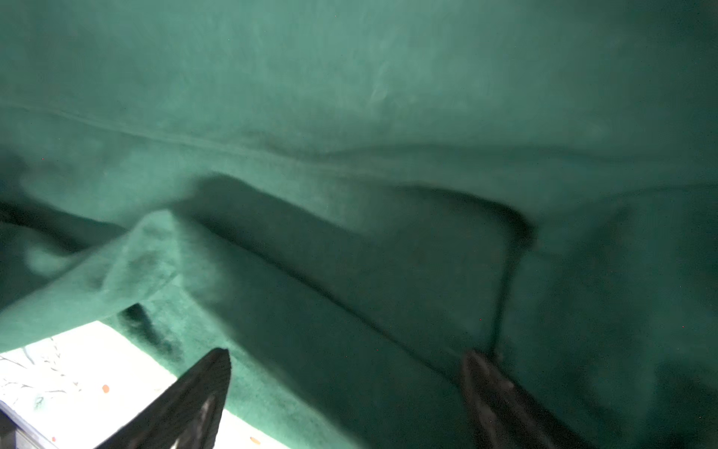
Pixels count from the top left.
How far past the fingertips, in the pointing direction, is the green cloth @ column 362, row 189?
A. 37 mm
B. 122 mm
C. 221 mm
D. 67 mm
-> A
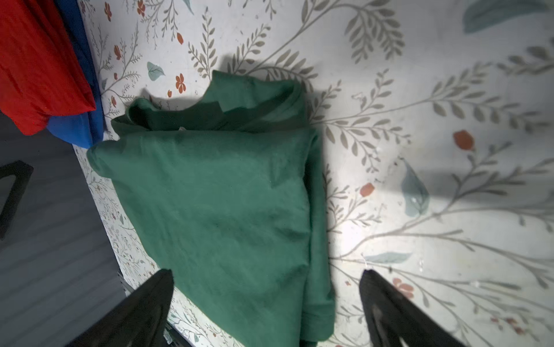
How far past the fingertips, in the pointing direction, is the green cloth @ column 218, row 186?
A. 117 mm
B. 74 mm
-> B
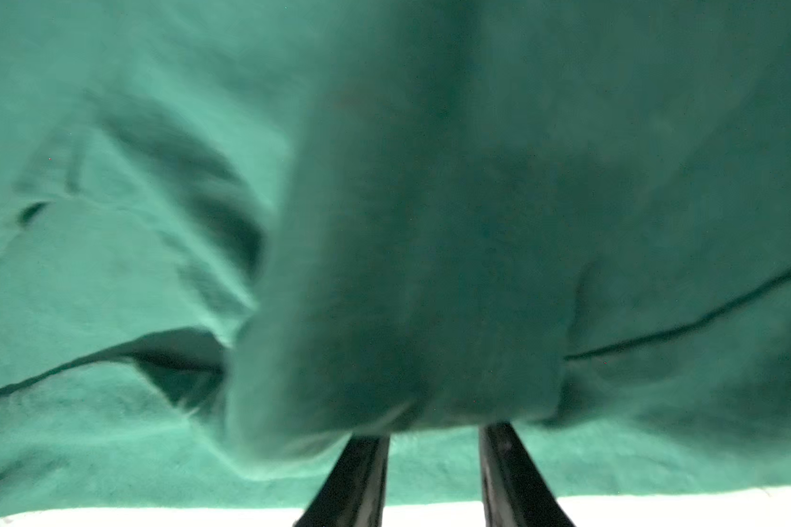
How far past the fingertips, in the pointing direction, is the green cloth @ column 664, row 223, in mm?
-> 11 mm
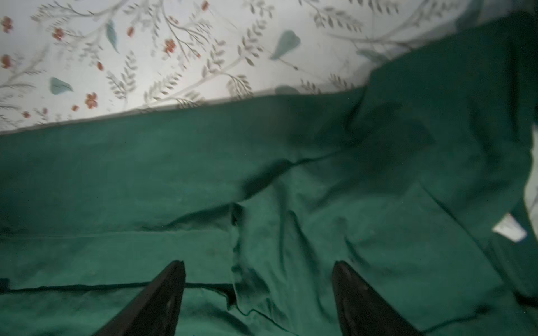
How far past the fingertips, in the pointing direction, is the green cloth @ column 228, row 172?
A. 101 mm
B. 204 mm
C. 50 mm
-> A
